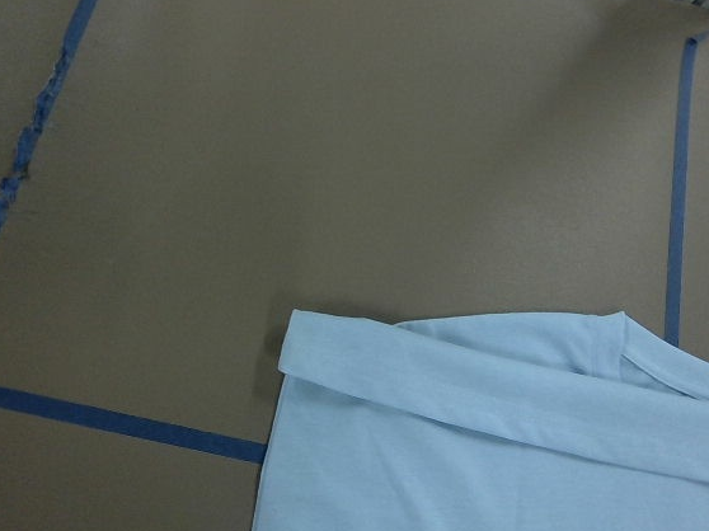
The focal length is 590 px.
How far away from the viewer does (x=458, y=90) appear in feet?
1.27

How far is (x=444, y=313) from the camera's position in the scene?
34.4 centimetres

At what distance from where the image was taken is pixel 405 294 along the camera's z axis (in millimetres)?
345

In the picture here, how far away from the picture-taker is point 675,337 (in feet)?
1.18

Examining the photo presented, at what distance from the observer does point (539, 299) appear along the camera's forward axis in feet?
1.16

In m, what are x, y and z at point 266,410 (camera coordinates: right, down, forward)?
(-0.047, 0.078, 0.316)

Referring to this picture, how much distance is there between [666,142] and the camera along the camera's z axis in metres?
0.40

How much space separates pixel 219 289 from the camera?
0.33 m

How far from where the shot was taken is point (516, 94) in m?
0.39

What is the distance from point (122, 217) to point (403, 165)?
6.56 inches

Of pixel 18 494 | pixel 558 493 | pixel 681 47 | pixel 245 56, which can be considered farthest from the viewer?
pixel 681 47

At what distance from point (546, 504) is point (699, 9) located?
376 millimetres

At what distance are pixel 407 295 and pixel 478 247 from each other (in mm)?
55

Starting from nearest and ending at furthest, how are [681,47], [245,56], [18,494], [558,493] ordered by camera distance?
1. [18,494]
2. [558,493]
3. [245,56]
4. [681,47]

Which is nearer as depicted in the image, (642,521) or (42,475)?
(42,475)

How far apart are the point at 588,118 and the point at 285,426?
28.1cm

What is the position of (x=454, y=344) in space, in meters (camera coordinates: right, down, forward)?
(0.057, 0.046, 0.336)

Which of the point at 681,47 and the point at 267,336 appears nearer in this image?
the point at 267,336

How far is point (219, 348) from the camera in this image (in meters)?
0.32

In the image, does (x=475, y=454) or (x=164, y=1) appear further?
(x=164, y=1)

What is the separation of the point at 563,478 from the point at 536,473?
0.02 m

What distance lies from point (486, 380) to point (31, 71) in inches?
12.52

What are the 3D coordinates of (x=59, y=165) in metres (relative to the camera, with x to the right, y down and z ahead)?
(-0.166, -0.056, 0.338)
